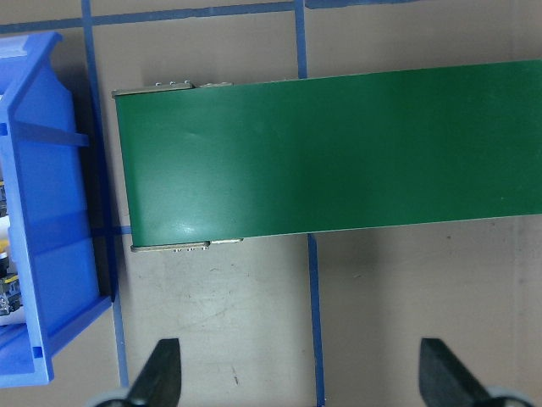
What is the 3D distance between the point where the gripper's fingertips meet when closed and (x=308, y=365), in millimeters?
350

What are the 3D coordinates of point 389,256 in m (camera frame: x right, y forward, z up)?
(0.138, 0.467, -0.061)

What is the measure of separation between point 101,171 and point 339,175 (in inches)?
10.90

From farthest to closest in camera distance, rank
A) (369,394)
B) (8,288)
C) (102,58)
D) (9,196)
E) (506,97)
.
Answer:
(369,394)
(102,58)
(8,288)
(506,97)
(9,196)

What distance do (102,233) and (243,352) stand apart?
0.222 metres

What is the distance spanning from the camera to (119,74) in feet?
1.474

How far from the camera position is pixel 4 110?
1.040 feet

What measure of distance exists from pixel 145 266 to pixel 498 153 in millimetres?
404

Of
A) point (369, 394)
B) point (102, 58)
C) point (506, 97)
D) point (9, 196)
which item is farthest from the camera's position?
point (369, 394)

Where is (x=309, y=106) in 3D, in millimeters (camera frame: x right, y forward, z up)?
(35, 383, 96)

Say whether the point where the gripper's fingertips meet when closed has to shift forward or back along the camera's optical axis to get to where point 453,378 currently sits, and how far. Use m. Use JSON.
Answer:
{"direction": "back", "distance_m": 0.042}

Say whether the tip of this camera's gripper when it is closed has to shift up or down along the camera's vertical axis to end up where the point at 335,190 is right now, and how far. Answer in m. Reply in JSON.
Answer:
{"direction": "up", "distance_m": 0.072}

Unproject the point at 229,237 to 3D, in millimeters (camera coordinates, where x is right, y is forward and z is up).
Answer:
(-44, 395, -33)

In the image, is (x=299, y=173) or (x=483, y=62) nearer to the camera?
(x=299, y=173)

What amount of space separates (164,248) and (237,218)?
8.0cm

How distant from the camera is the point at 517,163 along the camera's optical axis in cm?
38.4

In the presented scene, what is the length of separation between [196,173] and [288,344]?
23.9 cm

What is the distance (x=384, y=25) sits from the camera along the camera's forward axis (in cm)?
44.1

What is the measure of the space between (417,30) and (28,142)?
1.365 ft

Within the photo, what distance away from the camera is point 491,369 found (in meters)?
0.478

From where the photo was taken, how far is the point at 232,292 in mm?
473

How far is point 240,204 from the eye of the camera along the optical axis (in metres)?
0.392

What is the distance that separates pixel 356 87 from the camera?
380 mm

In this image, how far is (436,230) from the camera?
46.3 centimetres

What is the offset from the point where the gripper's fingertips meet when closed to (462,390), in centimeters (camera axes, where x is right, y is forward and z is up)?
(4.2, -4.8, 0.5)

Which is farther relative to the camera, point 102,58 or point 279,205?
point 102,58

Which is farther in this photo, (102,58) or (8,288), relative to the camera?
(102,58)
